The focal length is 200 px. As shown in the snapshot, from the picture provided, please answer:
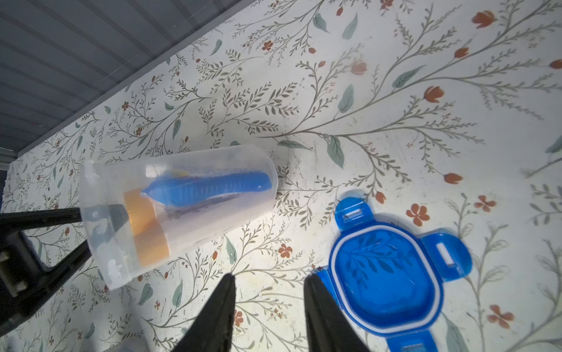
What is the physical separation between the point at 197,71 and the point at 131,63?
0.191m

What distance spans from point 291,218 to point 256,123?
0.406ft

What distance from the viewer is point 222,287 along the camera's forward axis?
0.276 ft

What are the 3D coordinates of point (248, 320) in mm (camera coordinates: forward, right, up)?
(221, -26, -154)

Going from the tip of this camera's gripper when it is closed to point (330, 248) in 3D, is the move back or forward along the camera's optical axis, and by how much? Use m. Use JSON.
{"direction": "forward", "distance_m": 0.107}

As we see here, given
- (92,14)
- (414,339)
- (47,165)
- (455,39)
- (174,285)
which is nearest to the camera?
(414,339)

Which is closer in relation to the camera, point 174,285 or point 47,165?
point 174,285

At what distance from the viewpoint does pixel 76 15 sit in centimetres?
31.3

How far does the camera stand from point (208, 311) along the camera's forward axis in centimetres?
7.2

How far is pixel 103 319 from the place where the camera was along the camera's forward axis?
307 millimetres

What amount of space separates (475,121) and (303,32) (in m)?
0.210

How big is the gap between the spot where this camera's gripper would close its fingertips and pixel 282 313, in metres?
0.144

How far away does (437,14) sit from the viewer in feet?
0.663

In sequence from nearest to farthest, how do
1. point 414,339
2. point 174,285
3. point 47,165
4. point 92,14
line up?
point 414,339, point 174,285, point 92,14, point 47,165

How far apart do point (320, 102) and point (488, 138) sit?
15.3cm

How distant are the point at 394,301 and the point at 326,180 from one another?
0.382 ft

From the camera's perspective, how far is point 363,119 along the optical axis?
0.212 m

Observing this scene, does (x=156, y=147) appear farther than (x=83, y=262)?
Yes

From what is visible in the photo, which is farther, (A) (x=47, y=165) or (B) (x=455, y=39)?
(A) (x=47, y=165)

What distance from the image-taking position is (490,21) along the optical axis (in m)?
0.184

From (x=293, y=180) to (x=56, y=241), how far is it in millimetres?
502

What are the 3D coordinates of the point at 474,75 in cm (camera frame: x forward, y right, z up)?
(18.1, 18.7, 8.3)

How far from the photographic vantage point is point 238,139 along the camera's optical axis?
0.271 metres

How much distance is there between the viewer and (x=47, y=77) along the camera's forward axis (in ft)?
1.303

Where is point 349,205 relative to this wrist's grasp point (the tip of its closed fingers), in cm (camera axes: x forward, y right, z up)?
(10.5, 7.9, 2.0)

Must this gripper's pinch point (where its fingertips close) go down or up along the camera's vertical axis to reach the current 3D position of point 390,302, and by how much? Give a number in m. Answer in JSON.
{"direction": "down", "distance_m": 0.055}

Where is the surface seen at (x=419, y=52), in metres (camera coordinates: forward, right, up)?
(0.203, 0.152, 0.116)
